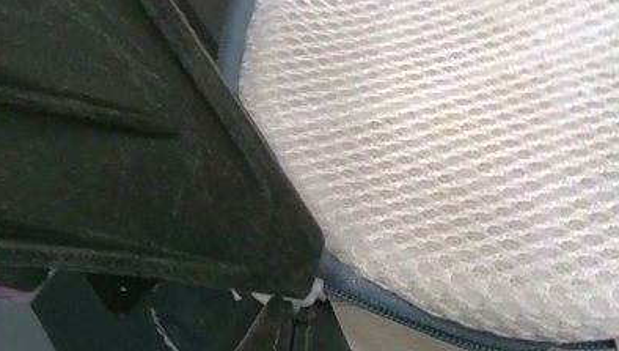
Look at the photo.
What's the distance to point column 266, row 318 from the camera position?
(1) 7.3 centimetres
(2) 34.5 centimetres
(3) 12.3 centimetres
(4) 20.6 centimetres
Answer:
3
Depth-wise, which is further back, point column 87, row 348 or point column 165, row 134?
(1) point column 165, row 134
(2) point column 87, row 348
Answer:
2
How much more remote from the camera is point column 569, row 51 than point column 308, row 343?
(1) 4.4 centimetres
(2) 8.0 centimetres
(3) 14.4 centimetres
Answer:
1
